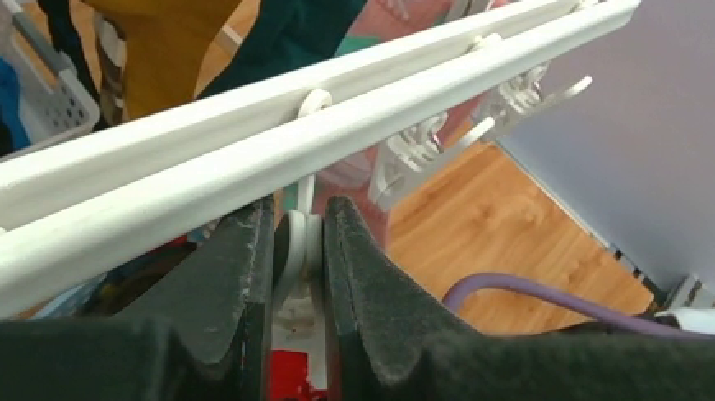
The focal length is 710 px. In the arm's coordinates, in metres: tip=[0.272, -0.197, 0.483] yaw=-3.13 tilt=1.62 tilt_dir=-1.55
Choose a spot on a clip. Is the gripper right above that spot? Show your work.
Clip: pixel (295, 234)
Going straight down, the gripper lands at: (302, 203)
Gap right in the image ≈ -0.006 m
Gap up in the image ≈ -0.019 m
Image right, in the arm's axes = (cos(yaw), sin(yaw)) = (cos(-3.13), sin(-3.13)) = (-1.000, -0.012)
Image up, in the arm's axes = (-sin(yaw), cos(yaw)) = (0.012, -1.000)
Move = gap right × image right + gap up × image up = -0.006 × (-1.000, -0.012) + (-0.019) × (0.012, -1.000) = (0.006, 0.019) m
New position = tip + move = (0.272, -0.197) + (0.006, 0.019) = (0.278, -0.178) m
Distance to move = √(0.006² + 0.019²) = 0.01992 m
Lined up (within 0.02 m)? 0.01992 < 0.02, so yes
